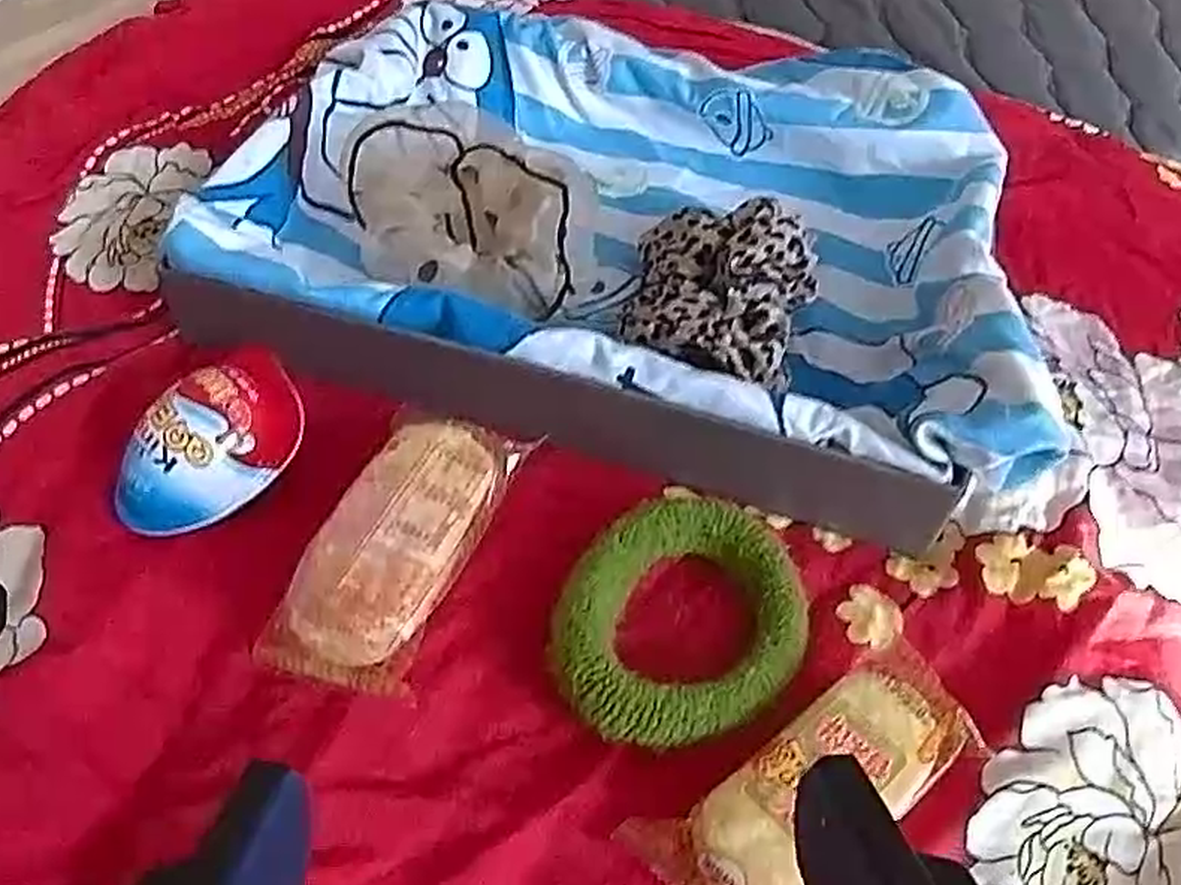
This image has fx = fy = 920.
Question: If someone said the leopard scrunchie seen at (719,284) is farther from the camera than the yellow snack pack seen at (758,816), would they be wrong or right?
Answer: Right.

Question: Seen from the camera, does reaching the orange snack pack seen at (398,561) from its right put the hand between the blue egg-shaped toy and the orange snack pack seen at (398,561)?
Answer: No.

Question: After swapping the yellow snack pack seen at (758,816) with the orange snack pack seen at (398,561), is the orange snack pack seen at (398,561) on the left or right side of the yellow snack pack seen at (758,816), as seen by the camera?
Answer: Right.

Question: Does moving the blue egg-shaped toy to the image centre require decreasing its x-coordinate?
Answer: No.

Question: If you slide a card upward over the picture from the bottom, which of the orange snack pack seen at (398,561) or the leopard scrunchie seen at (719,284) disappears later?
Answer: The leopard scrunchie.

